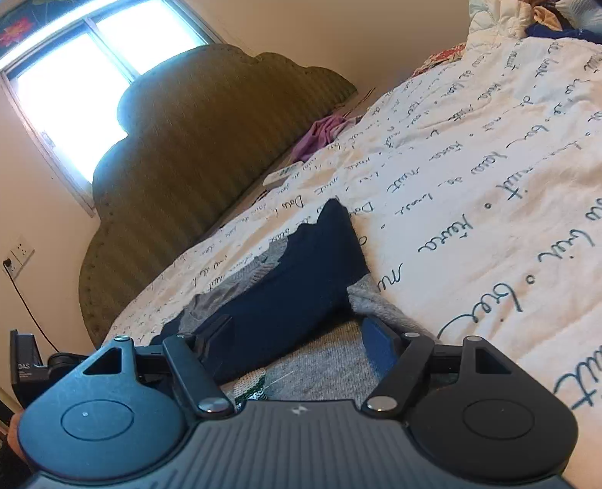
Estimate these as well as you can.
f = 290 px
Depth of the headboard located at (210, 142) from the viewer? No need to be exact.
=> It's roughly 119 centimetres from the lens.
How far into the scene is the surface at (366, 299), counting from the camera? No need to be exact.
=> Its depth is about 18 centimetres.
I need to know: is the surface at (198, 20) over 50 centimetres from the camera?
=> Yep.
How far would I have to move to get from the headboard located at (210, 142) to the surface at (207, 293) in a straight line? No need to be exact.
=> They're about 98 centimetres apart.
